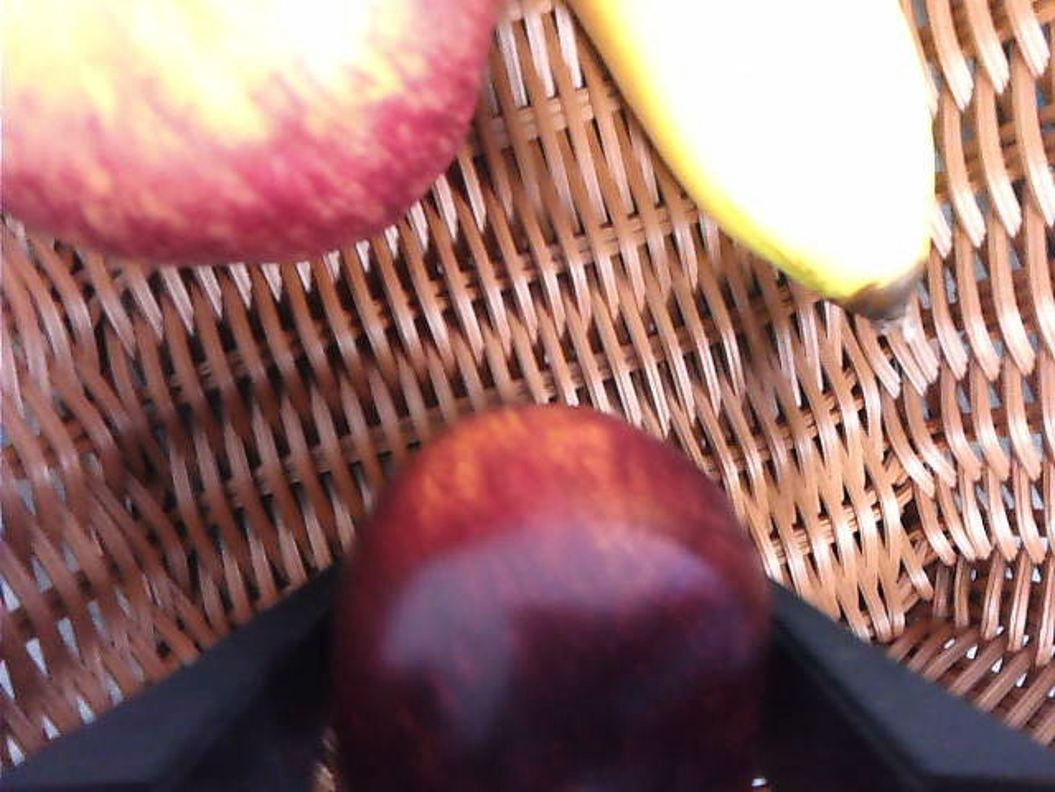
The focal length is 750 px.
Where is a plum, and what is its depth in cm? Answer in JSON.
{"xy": [553, 603], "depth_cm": 7.8}
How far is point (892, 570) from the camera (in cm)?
14.8
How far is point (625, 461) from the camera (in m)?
0.09
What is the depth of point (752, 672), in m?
0.08
